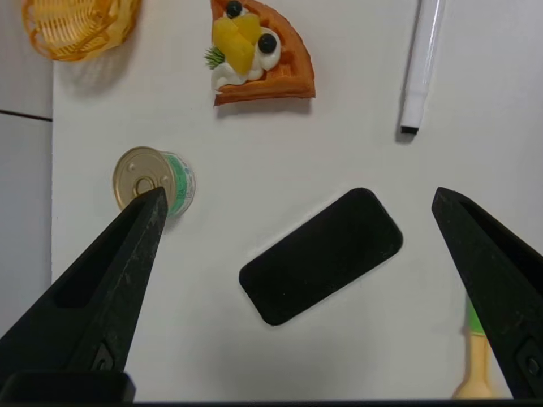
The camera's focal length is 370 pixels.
* **the spot at (163,364) farther than the spot at (273,229) by (centimeters):** 5
* **farther one between the spot at (230,278) and the spot at (233,53):** spot at (230,278)
* **farthest of the spot at (136,124) and the spot at (380,142):** spot at (136,124)
* **distance from camera to the spot at (123,65) (centimeters):** 37
* **line length the spot at (380,142) to the spot at (123,65) (centimeters):** 27
* **Euclidean distance the spot at (230,278) to the spot at (233,53) (centimeters):** 19
* **the spot at (163,364) / the spot at (136,124) distance (centimeters):** 25
